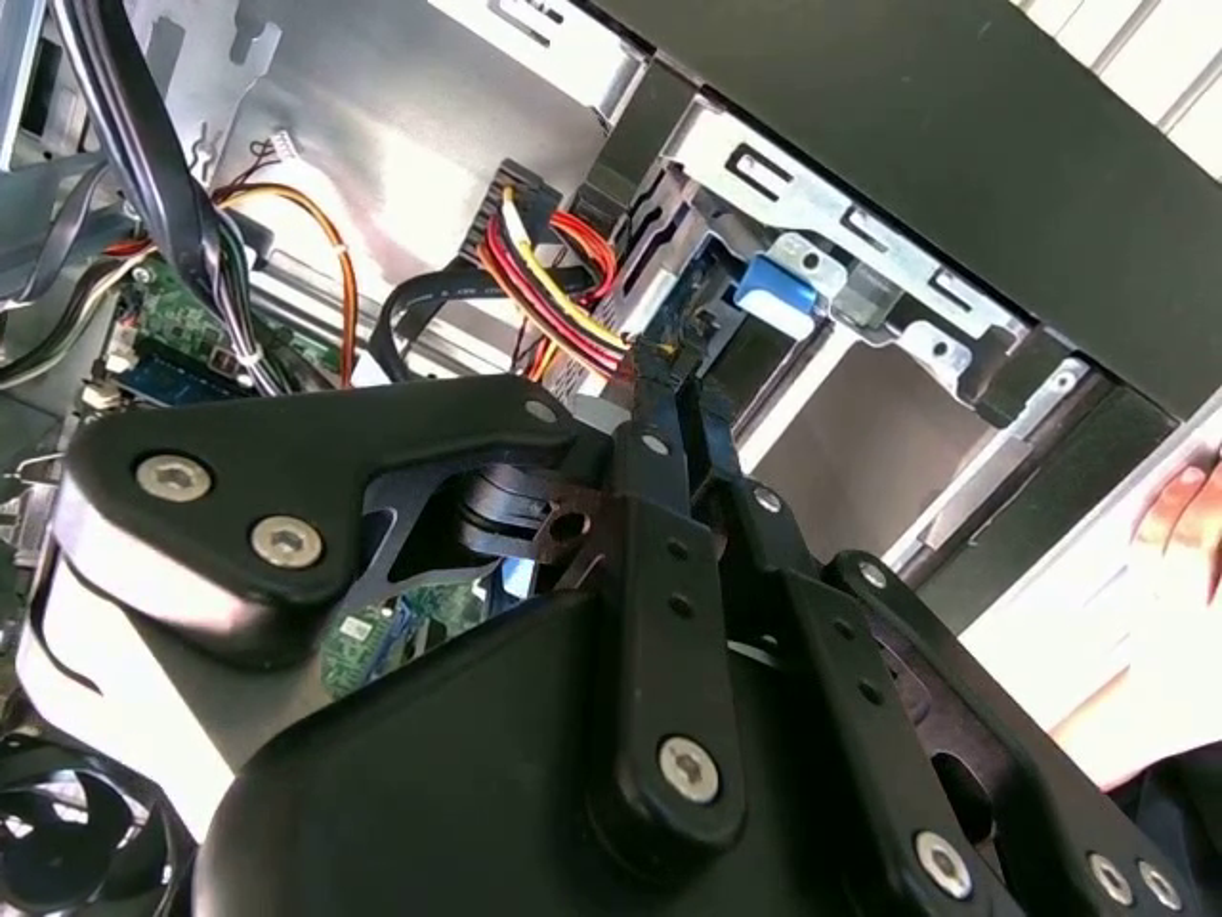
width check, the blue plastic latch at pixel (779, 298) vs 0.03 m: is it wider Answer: no
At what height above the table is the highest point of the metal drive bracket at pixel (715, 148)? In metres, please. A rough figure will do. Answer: 0.17 m
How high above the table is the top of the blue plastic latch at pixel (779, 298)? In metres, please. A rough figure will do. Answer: 0.16 m
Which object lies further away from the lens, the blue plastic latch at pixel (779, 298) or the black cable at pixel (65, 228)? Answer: the black cable
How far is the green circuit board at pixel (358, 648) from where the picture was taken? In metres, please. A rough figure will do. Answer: 0.38 m
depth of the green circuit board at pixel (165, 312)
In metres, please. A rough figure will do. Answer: 0.30 m
